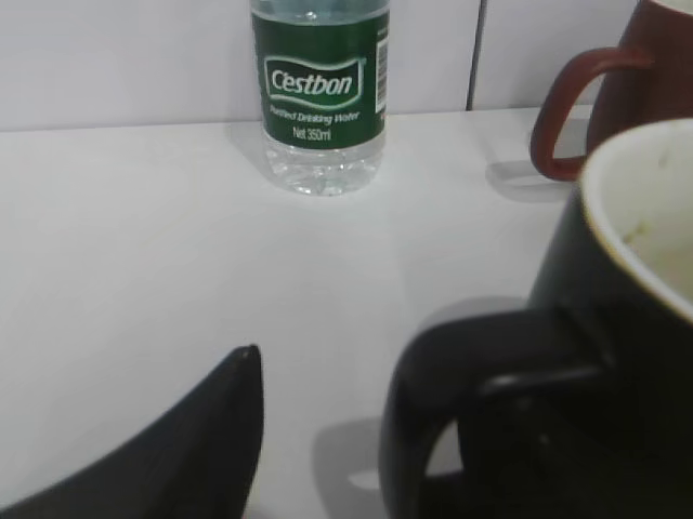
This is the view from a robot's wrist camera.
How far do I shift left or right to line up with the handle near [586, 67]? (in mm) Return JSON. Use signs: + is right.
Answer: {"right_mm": 90}
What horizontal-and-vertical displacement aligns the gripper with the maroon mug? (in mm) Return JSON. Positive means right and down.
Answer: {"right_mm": 116, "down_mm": -56}
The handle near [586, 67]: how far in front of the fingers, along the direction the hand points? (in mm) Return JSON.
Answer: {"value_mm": 121}
